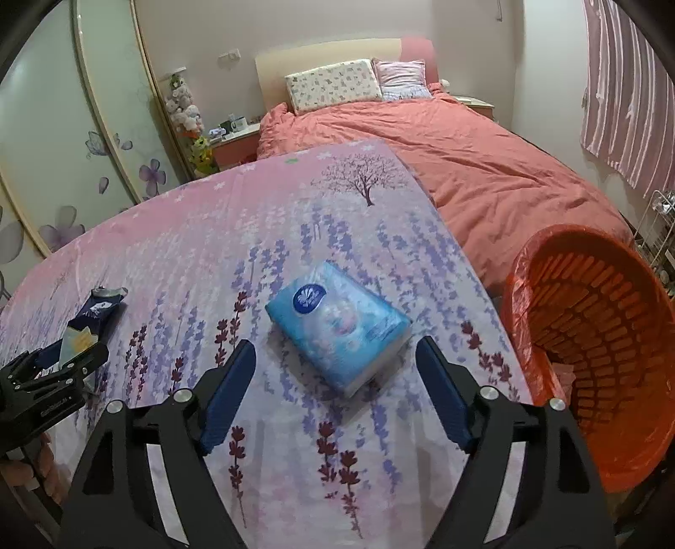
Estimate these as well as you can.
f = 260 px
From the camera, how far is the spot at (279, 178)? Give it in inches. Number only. 12
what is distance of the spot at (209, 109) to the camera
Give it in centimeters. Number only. 161
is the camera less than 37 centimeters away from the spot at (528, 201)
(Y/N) N
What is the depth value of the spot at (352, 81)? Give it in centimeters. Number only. 150
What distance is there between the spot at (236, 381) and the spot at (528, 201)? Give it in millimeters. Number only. 845
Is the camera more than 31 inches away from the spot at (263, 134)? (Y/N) Y
